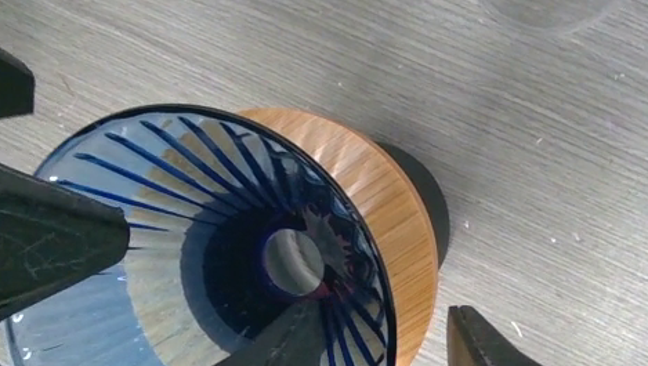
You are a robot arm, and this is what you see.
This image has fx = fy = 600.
Q: Tell me the distance from the camera to the spot at pixel (90, 87).
[1] 362 mm [2] 547 mm
A: 1
Q: Looking at this photo, is the spot at pixel (498, 65) or the spot at pixel (100, 236) farther from where the picture was taken?
[1] the spot at pixel (100, 236) [2] the spot at pixel (498, 65)
A: 2
Q: Distance from the spot at pixel (612, 249) to the spot at pixel (498, 65)?
[1] 73 mm [2] 161 mm [3] 109 mm
A: 3
Q: The spot at pixel (612, 249) is how far from the camera?
[1] 1179 mm [2] 285 mm [3] 579 mm
A: 2
Q: Let me know the depth of the spot at pixel (567, 166).
[1] 458 mm [2] 726 mm [3] 183 mm [4] 289 mm
A: 4
Q: depth from camera for the spot at pixel (622, 263)
[1] 163 mm [2] 494 mm [3] 284 mm
A: 3
